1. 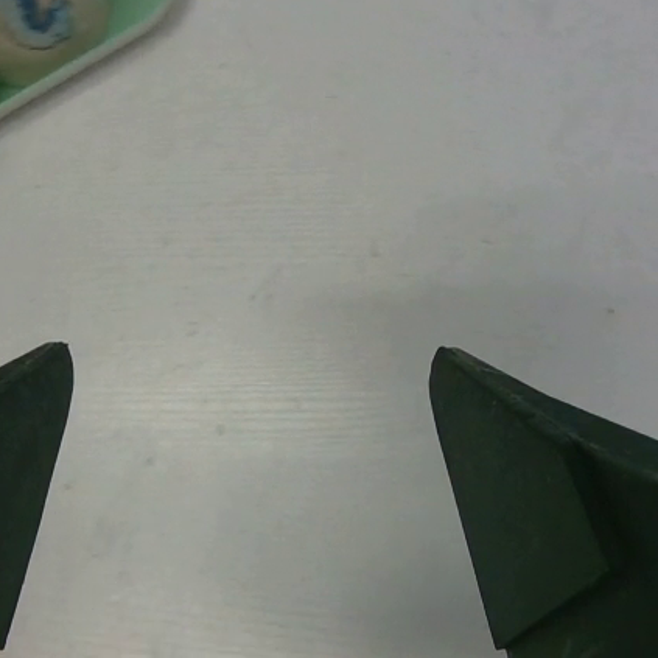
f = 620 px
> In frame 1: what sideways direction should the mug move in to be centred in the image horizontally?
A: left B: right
B: right
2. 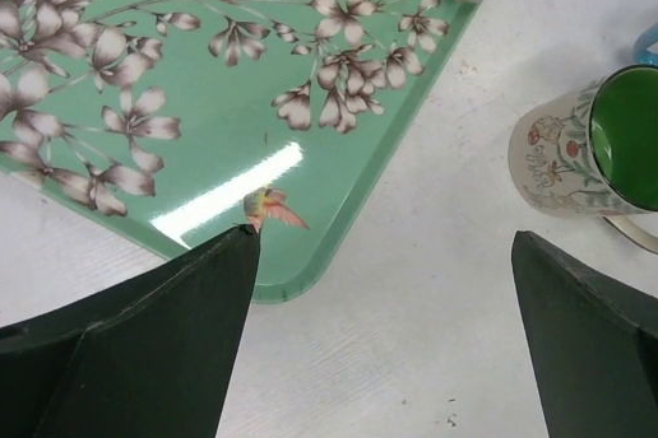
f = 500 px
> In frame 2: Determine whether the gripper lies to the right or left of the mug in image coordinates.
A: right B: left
B: left
